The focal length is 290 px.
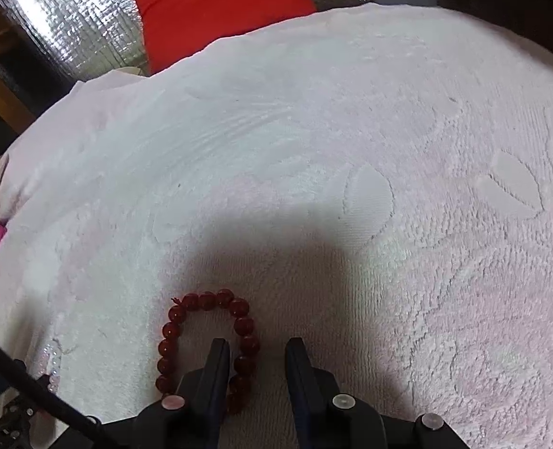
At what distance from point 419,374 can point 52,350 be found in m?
0.25

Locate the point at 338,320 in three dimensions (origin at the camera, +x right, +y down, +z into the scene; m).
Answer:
(0.027, 0.041, 0.120)

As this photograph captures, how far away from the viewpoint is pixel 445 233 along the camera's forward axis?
129mm

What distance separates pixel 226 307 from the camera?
0.450 ft

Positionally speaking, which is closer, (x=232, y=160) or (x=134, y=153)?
(x=232, y=160)

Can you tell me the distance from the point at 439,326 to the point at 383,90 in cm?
18.2

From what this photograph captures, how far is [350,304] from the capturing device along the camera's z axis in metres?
0.12

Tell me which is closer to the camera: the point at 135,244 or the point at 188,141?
the point at 135,244

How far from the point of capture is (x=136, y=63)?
2.559ft

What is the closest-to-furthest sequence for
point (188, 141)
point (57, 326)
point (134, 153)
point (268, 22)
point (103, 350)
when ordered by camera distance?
point (103, 350), point (57, 326), point (188, 141), point (134, 153), point (268, 22)

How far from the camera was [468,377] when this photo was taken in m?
0.09

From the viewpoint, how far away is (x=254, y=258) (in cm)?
15.1

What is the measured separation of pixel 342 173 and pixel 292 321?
0.09 m

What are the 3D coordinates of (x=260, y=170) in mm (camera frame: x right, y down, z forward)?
(-10, -35, 188)

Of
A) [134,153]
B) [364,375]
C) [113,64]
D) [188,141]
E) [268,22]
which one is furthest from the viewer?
[113,64]

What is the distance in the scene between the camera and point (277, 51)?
323 millimetres

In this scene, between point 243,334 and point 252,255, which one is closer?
point 243,334

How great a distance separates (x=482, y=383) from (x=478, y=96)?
206mm

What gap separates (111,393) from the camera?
0.13 meters

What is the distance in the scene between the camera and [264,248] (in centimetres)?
15.3

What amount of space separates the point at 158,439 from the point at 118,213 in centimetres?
20.6

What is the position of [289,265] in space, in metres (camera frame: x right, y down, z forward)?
(0.006, 0.020, 0.143)

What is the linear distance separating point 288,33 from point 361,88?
0.786 feet
